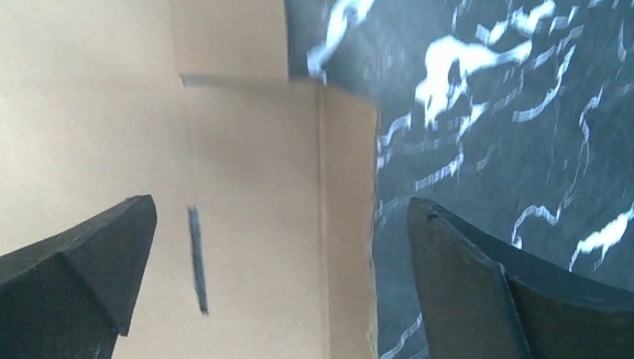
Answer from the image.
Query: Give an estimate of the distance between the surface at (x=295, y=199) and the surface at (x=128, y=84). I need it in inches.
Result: around 3.7 inches
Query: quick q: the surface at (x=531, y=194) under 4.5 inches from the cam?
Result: no
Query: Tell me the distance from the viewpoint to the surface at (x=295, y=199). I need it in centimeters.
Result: around 23.5 centimeters
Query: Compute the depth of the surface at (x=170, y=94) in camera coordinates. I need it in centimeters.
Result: around 21.4 centimeters
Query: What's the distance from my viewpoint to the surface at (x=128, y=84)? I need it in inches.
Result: around 8.3 inches
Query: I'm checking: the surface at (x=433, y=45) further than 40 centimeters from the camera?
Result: no
